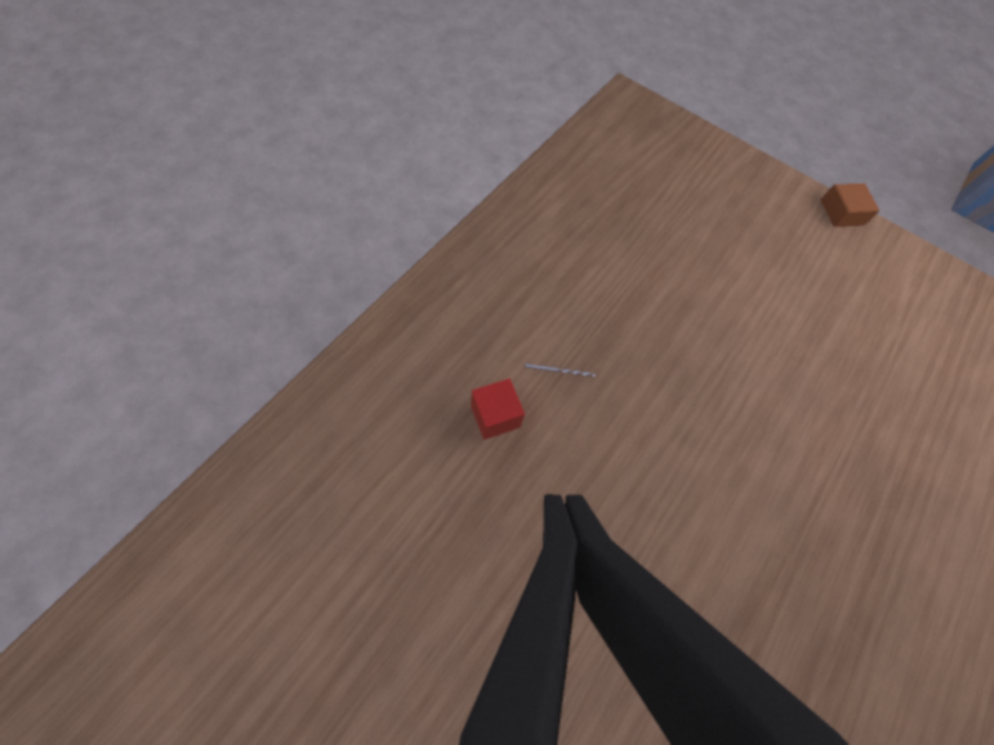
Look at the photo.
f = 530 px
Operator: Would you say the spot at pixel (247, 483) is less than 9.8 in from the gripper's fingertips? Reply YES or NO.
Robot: NO
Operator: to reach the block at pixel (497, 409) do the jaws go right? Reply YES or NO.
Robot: NO
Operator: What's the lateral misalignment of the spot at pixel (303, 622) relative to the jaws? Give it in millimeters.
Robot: left 153 mm
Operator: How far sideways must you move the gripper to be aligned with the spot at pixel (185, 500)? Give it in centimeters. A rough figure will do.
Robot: left 25 cm
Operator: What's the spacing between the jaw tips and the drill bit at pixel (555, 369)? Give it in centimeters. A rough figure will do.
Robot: 32 cm
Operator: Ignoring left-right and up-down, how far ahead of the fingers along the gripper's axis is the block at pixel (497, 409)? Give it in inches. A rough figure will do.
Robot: 11 in
